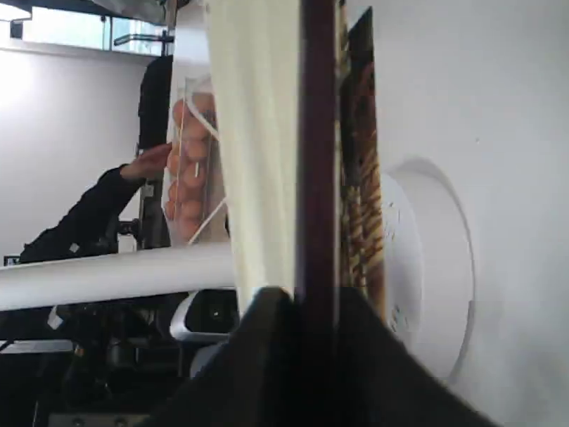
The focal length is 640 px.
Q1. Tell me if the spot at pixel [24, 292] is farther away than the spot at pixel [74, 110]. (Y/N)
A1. N.

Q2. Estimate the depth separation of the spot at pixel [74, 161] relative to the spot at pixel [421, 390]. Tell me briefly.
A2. Depth difference is 343.0 cm.

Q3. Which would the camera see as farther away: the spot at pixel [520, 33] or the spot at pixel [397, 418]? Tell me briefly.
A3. I'd go with the spot at pixel [520, 33].

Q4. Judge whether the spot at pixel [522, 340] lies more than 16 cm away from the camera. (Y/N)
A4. Y.

